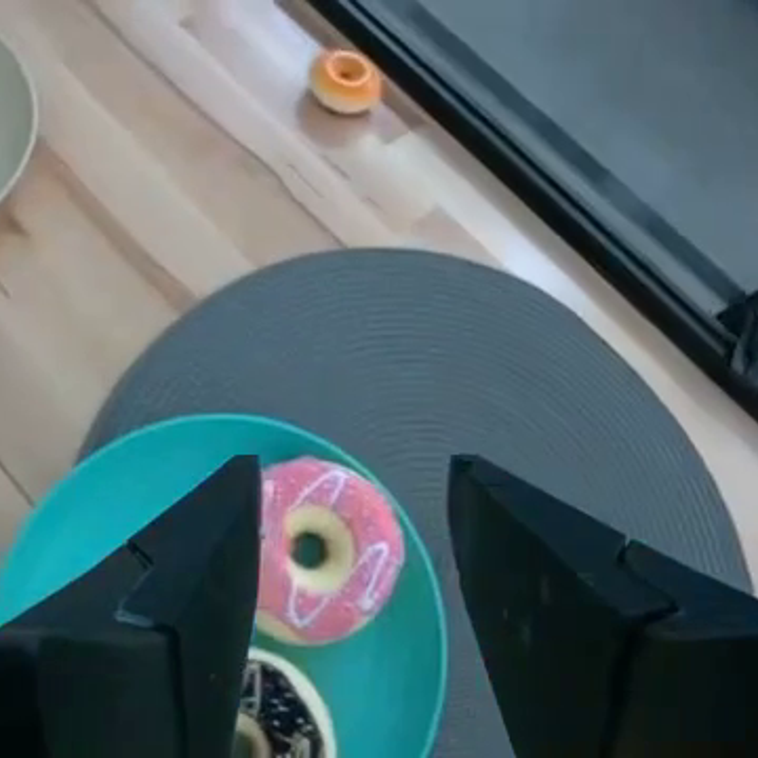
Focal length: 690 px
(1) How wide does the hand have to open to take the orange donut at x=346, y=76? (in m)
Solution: Best guess: 0.049 m.
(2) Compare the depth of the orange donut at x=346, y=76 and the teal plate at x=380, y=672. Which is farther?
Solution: The more distant is the orange donut.
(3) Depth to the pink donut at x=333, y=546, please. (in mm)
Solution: I'd estimate 308 mm.
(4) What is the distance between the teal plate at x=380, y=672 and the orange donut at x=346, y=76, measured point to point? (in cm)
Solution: About 37.2 cm, straight-line.
